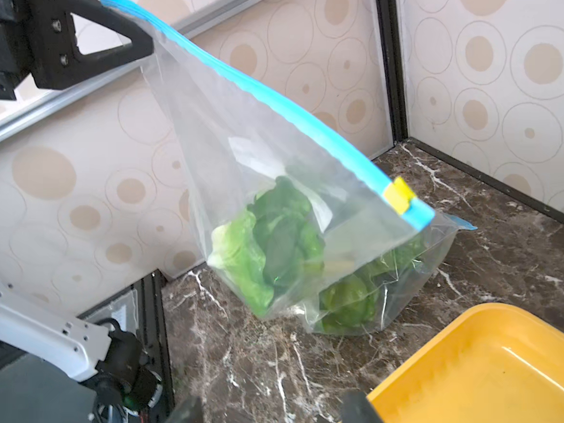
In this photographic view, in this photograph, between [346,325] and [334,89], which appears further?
[334,89]

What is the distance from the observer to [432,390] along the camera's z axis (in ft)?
1.385

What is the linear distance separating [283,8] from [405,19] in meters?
0.266

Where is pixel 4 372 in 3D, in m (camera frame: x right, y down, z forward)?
(-0.672, 0.364, 0.737)

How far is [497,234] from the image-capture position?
57.1 cm

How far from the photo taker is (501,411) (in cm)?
38.9

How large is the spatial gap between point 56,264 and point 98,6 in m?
0.663

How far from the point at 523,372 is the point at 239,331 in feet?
1.423

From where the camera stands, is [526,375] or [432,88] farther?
[432,88]

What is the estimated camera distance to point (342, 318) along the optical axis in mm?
479

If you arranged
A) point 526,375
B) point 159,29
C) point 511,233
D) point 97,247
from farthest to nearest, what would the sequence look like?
1. point 97,247
2. point 511,233
3. point 526,375
4. point 159,29

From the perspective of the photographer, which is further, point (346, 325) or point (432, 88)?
point (432, 88)

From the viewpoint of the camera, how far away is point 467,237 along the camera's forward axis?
584 millimetres

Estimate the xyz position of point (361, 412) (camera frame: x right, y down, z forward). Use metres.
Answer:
(0.020, 0.048, 0.081)

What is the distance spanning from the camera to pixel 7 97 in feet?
0.701

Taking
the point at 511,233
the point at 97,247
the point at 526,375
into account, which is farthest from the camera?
the point at 97,247

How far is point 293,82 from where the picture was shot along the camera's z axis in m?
0.739

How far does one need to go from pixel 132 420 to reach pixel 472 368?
0.538m

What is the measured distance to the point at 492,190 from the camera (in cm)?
64.0

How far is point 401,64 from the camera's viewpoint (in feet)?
2.582

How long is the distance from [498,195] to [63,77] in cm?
69.6

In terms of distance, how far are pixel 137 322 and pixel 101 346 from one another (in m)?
0.241

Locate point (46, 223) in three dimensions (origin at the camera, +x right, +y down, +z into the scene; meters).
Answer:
(-0.500, 0.024, 0.664)
